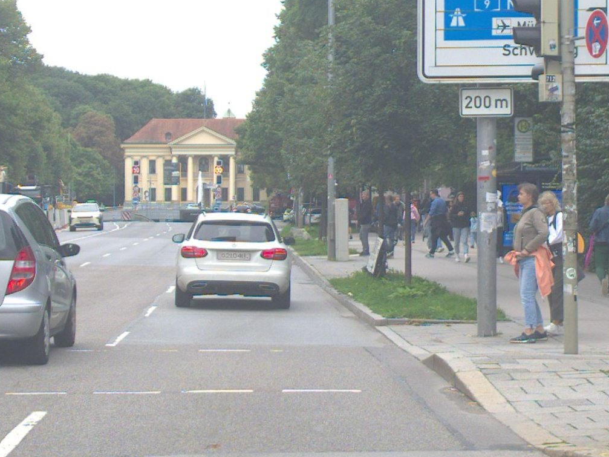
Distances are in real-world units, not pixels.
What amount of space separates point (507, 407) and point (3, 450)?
4.06 metres

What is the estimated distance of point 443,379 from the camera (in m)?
17.2

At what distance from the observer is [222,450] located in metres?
12.0

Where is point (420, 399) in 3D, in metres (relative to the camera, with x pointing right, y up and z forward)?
(0.85, -1.24, 15.26)

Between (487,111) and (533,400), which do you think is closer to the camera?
(533,400)

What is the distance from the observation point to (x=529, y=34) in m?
23.3

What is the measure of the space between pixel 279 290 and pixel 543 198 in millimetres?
8728

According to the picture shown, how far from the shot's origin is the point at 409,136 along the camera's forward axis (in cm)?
3428

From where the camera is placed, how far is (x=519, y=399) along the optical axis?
48.6ft

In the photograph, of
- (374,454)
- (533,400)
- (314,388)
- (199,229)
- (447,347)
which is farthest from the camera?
(199,229)

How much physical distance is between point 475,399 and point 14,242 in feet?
15.8

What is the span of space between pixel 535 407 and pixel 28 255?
216 inches

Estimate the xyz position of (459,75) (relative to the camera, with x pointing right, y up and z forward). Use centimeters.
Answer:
(176, 171, 2344)

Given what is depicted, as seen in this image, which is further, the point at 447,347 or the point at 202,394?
the point at 447,347

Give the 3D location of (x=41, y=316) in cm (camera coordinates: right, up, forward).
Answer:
(-228, -75, 1796)

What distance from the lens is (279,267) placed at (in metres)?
30.7

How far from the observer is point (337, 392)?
15752 millimetres

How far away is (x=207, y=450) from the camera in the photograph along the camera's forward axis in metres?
12.0

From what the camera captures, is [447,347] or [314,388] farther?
[447,347]

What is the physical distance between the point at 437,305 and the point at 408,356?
10.3 meters

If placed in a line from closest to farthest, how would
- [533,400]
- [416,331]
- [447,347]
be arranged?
[533,400], [447,347], [416,331]

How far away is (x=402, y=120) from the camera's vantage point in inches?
1357

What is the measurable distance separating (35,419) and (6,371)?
4431 millimetres
